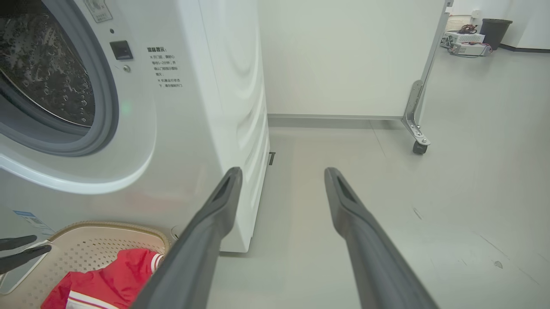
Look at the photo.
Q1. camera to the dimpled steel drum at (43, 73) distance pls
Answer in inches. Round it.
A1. 19

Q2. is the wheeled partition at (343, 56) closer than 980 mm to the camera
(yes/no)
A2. Yes.

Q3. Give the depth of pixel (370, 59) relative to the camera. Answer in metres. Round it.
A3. 0.75

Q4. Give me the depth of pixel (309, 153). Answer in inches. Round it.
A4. 33

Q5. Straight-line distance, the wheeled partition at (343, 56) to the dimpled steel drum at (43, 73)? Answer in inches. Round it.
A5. 35

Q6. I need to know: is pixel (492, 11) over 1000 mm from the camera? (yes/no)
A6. Yes.

